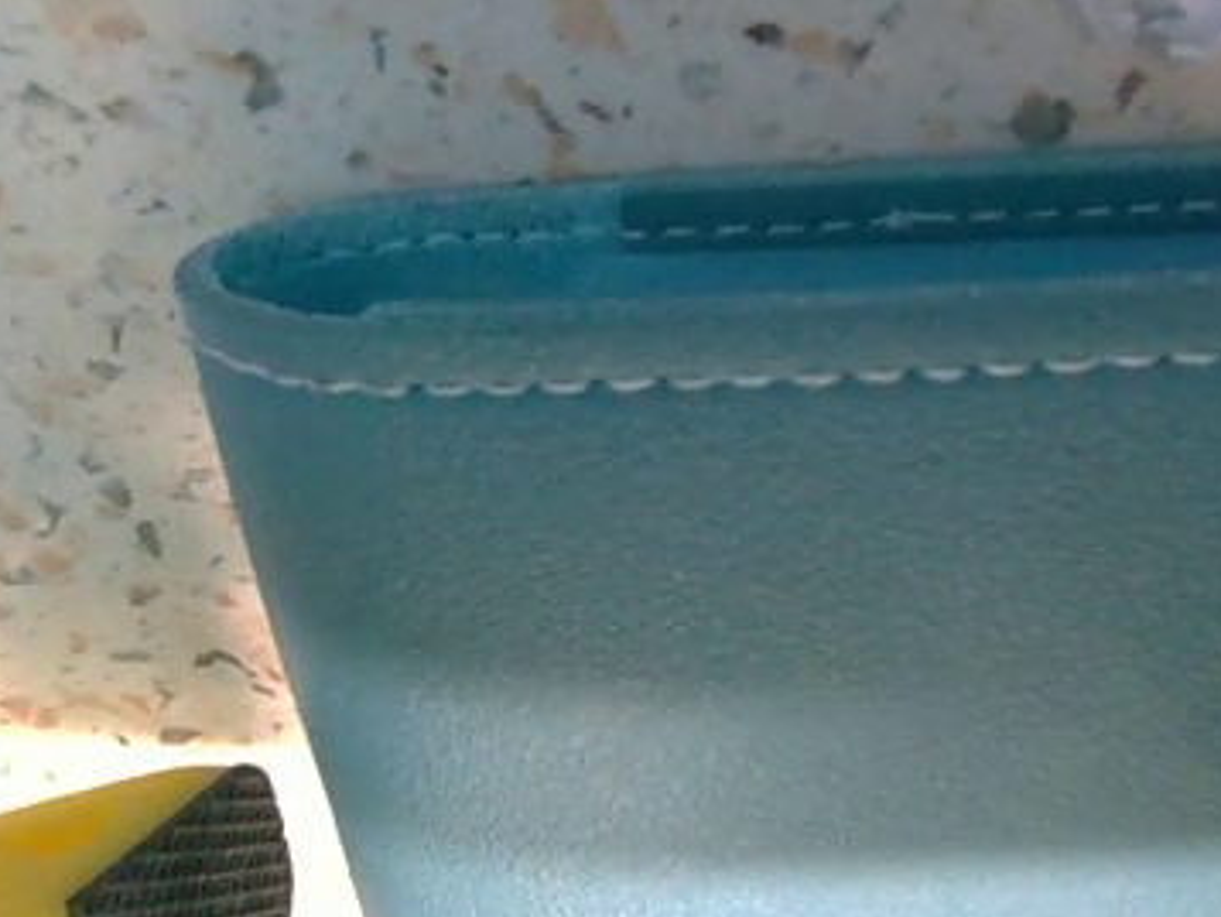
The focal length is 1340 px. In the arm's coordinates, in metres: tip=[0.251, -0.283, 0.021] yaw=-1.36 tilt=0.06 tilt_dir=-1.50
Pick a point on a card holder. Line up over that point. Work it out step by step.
Card holder: at (873, 597)
Going straight down, the gripper lands at: (821, 839)
Error right in the image ≈ 0.002 m
Error up in the image ≈ 0.029 m
Image right, in the arm's axes = (cos(yaw), sin(yaw)) = (cos(-1.36), sin(-1.36)) = (0.209, -0.978)
Image up, in the arm's axes = (-sin(yaw), cos(yaw)) = (0.978, 0.209)
Move = error right × image right + error up × image up = 0.002 × (0.209, -0.978) + 0.029 × (0.978, 0.209) = (0.029, 0.004) m
Goal = tip + move = (0.251, -0.283) + (0.029, 0.004) = (0.280, -0.279) m
Distance to move = √(0.029² + 0.004²) = 0.029 m
Already lined up (within 0.02 m)? 0.029 ≥ 0.02, so no
